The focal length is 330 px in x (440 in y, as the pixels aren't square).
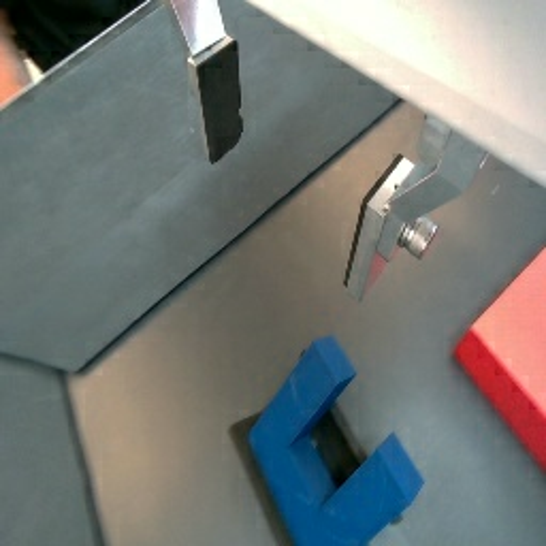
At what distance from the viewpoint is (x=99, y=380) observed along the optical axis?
0.370m

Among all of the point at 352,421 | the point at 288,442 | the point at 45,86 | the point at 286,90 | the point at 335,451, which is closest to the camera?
the point at 288,442

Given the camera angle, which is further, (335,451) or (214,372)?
(214,372)

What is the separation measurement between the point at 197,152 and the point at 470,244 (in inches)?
12.21

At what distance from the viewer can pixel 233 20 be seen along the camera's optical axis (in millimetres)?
372

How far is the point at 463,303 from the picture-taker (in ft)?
1.102

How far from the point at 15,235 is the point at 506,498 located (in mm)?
494

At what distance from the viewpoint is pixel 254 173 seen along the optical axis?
397mm

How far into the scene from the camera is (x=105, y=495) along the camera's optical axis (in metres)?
0.326

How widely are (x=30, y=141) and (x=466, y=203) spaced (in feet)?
1.543

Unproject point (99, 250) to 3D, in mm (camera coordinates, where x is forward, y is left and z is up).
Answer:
(363, 184, 18)

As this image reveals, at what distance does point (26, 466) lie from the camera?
31.2cm

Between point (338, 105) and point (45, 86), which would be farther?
point (338, 105)

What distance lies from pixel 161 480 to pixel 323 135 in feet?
1.125

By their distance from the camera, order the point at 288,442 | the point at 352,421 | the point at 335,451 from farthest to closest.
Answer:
the point at 352,421, the point at 335,451, the point at 288,442

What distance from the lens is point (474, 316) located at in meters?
0.330

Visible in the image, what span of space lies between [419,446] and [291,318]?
151 millimetres

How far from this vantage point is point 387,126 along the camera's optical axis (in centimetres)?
42.9

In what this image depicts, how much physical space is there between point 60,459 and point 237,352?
0.193 metres

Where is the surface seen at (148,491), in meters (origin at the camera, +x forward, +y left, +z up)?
(0.321, 0.115, -0.160)

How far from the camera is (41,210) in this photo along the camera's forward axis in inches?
13.58

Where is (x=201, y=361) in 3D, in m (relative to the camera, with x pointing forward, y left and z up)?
(0.359, 0.071, -0.072)

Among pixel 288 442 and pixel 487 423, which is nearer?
pixel 288 442
